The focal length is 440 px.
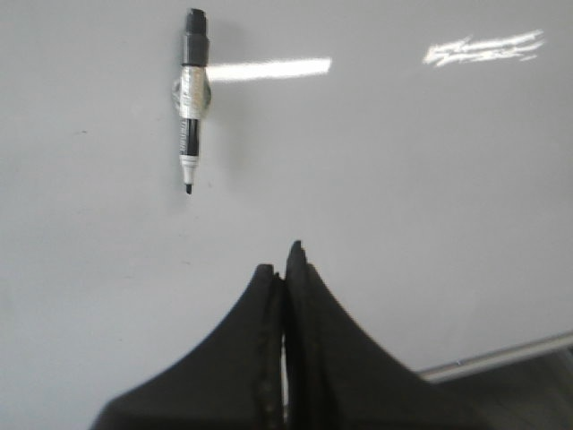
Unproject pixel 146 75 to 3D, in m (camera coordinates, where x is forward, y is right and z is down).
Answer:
(0.347, -0.111, -0.094)

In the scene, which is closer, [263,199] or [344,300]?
[263,199]

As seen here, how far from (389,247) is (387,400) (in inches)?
15.01

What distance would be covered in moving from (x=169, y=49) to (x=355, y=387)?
333 millimetres

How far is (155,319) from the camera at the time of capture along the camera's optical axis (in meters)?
0.38

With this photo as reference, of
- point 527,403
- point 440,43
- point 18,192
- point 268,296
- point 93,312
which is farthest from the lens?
point 527,403

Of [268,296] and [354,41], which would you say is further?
[354,41]

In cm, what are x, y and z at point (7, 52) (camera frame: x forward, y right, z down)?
(31.9, -20.2, -10.3)

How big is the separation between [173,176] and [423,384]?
32.4 centimetres

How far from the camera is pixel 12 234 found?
1.123 ft

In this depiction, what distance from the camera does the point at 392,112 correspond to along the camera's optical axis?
406 millimetres

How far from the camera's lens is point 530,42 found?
0.44 m

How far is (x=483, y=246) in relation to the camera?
0.46 m

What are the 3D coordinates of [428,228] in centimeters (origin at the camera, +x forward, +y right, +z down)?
(43.8, 14.0, 3.4)

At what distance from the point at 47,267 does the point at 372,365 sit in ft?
1.15

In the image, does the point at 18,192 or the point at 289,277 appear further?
the point at 18,192

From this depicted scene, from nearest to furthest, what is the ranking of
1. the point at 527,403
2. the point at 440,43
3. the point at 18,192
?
the point at 18,192 → the point at 440,43 → the point at 527,403

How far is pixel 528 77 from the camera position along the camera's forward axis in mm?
440

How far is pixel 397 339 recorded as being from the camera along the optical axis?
1.485ft

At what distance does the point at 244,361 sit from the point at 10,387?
1.270 ft

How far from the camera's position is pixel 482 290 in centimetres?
46.7

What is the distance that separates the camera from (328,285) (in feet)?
1.39

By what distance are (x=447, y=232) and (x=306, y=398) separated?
400mm
